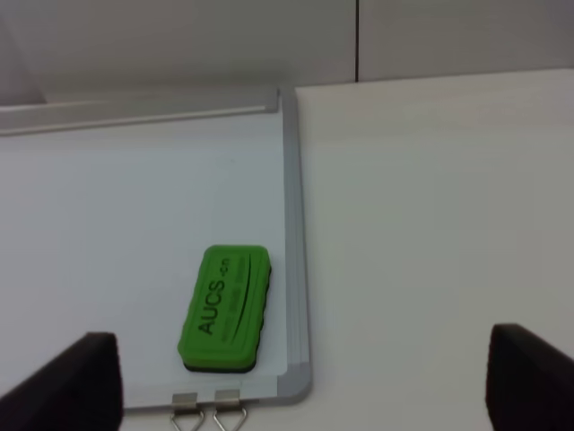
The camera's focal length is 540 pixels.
The image puts the spot at pixel (520,14) at a depth of 24.4 in.
The image puts the spot at pixel (192,196) at a depth of 21.6 in.
When the spot at pixel (198,174) and the spot at pixel (76,65) are compared by distance to the camera, the closer is the spot at pixel (198,174).
As for the spot at pixel (72,102) and the spot at pixel (254,153), the farther away is the spot at pixel (72,102).
The camera sees the spot at pixel (393,233) at a depth of 19.5 in.
